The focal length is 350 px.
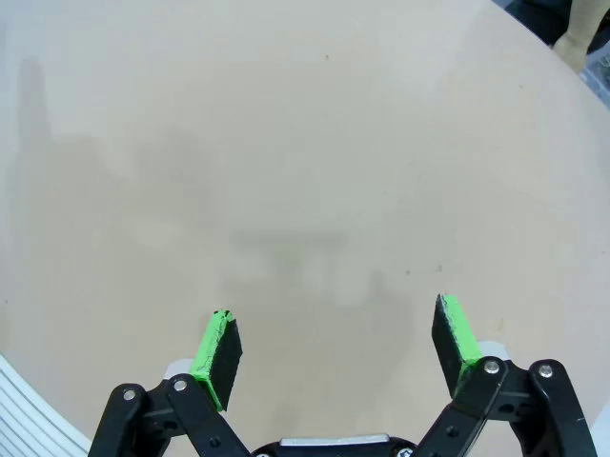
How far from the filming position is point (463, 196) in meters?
0.304

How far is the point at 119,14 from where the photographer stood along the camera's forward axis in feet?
0.909

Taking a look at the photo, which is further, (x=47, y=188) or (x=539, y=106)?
(x=539, y=106)

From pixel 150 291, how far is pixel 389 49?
1.065 feet

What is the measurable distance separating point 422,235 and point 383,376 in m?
0.127

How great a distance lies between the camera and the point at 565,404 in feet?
0.215

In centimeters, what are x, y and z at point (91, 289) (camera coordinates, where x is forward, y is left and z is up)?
(24.3, 17.7, -4.5)

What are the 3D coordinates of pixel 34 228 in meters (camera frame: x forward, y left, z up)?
(0.240, 0.243, 0.006)

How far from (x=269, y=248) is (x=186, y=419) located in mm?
196

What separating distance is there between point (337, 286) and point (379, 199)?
0.271 ft

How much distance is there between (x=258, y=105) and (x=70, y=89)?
195mm

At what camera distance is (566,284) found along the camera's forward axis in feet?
1.032

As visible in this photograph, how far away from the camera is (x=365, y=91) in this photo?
303 mm

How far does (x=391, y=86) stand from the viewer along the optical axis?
0.308 metres

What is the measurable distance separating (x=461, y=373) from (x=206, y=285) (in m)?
0.208

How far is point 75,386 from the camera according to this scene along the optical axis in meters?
0.229

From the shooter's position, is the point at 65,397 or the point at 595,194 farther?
the point at 595,194

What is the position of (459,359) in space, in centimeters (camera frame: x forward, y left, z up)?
(9.5, -4.8, -3.9)

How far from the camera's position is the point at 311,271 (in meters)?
0.273

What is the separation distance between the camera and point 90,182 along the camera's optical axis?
254 mm
